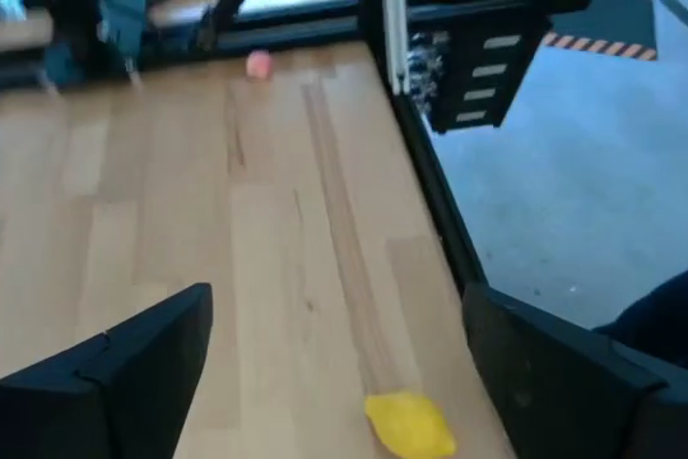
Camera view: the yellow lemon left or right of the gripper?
right
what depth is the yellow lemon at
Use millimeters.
274 mm
